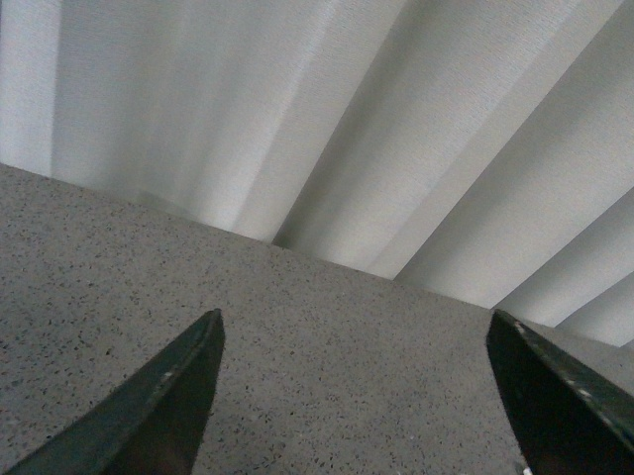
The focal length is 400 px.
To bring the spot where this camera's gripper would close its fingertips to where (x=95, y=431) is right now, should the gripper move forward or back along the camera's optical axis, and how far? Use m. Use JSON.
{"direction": "back", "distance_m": 0.041}

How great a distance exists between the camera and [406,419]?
0.310 metres

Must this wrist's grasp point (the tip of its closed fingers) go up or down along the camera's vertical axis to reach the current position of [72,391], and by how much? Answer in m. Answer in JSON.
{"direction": "down", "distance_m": 0.057}

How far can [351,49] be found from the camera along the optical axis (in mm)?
284

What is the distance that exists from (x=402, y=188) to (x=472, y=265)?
17.2 centimetres

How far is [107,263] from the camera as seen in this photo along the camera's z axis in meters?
0.280

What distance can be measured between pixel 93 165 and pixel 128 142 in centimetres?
3.4

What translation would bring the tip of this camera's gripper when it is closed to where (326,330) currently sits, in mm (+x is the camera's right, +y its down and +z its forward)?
(0, 53, 239)

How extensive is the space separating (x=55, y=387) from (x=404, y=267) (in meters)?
0.362

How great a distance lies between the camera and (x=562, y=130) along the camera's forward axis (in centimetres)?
37.8

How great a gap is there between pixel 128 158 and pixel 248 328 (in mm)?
182

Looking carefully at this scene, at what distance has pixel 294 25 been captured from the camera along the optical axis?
273 millimetres

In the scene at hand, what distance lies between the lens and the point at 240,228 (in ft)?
1.237

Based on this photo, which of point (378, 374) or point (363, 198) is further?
point (363, 198)

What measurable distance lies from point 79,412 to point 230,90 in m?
0.250

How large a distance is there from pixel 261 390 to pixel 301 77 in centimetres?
22.1

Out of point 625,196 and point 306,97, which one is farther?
point 625,196

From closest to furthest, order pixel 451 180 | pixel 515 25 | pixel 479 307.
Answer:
pixel 515 25, pixel 451 180, pixel 479 307

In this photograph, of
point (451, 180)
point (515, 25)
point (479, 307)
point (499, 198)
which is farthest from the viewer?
point (479, 307)

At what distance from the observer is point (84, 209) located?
0.310 meters

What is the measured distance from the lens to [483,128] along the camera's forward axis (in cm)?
33.4

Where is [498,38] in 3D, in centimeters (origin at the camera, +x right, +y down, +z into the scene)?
(13.6, -15.3, 29.3)

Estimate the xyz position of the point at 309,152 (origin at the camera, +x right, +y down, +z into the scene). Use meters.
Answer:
(-0.006, -0.078, 0.341)

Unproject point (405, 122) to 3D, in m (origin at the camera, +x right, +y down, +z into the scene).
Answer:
(0.078, -0.107, 0.347)

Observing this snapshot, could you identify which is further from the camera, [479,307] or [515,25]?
[479,307]

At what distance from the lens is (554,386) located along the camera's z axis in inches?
2.98

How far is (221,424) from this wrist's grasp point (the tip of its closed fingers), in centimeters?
16.9
